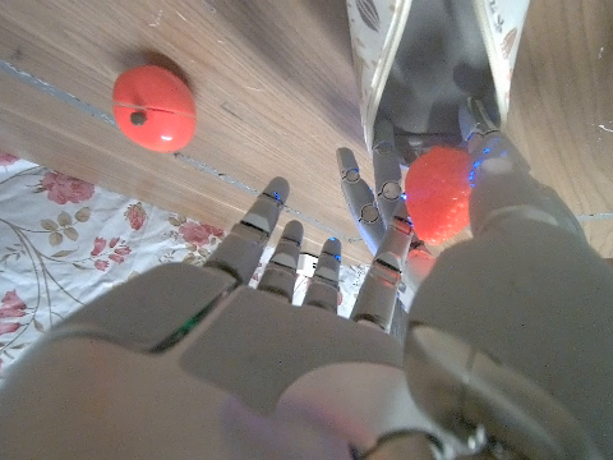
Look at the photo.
Prompt: Ranking the orange-red ball located at column 442, row 192 and pixel column 157, row 150 by distance from the camera, which comes out farther?
Response: pixel column 157, row 150

Prompt: is pixel column 543, row 46 behind pixel column 534, row 141 depth-wise
Write 1 for yes and 0 for no.
Response: 0

Prompt: Figure out whether pixel column 210, row 118 or pixel column 285, row 106 is nearer the camera.
Response: pixel column 285, row 106

Prompt: Find the distance between pixel column 543, row 46 and the orange-red ball located at column 442, row 192.
Response: 12.1 cm

